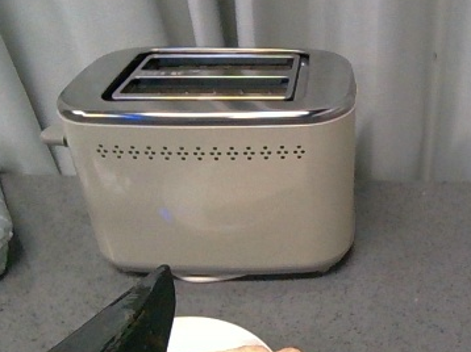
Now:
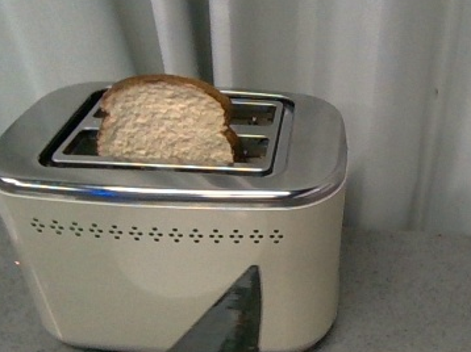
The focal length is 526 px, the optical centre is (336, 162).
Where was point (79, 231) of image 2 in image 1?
[136, 154]
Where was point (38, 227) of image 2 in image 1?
[102, 153]
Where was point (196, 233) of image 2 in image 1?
[232, 150]
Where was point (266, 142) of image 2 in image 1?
[287, 81]
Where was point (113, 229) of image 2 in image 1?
[164, 150]
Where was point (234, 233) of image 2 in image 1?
[264, 149]
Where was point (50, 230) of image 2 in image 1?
[112, 154]
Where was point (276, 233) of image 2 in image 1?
[299, 148]
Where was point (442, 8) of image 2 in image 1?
out of view
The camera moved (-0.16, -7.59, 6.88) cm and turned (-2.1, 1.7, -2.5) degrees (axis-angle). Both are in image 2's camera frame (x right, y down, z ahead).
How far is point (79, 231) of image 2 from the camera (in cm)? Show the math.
Match in image 1: (136, 154)
Lens distortion: small
Without the rotation = (136, 154) rotated by (2.1, -1.7, 2.5) degrees = (119, 125)
Shift in y = 125 − 231 = -106 px
Pixels from centre = 125 − 162 = -37 px
Depth = (focal length × move down − pixels from centre × move ahead) ÷ shift = (526 × (-7.59) − (-37) × 6.88) ÷ (-106) = (-3992.34 − (-254.56)) ÷ (-106) = -3737.78 ÷ (-106) = 35.3 cm
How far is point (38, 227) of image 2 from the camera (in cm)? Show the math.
Match in image 1: (102, 153)
Lens distortion: small
Without the rotation = (102, 153) rotated by (2.1, -1.7, 2.5) degrees = (84, 123)
Shift in y = 123 − 227 = -104 px
Pixels from centre = 123 − 162 = -39 px
Depth = (focal length × move down − pixels from centre × move ahead) ÷ shift = (526 × (-7.59) − (-39) × 6.88) ÷ (-104) = (-3992.34 − (-268.32)) ÷ (-104) = -3724.02 ÷ (-104) = 35.8 cm
